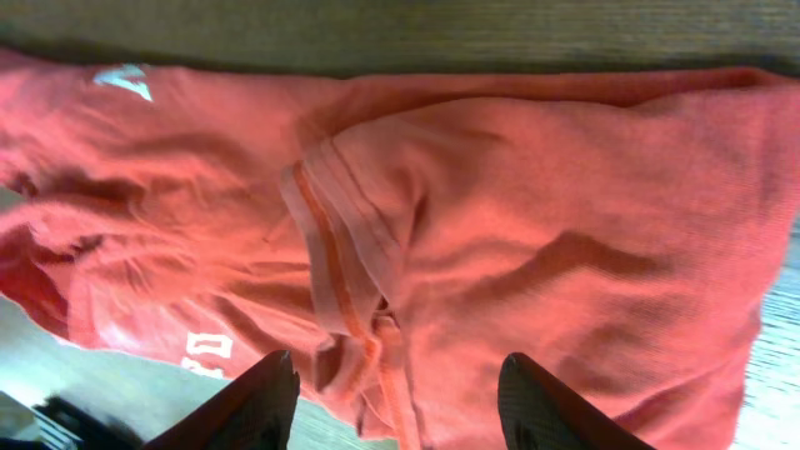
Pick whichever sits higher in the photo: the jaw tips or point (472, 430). The jaw tips
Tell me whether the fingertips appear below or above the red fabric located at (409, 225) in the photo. Below
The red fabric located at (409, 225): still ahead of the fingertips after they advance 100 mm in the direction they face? No
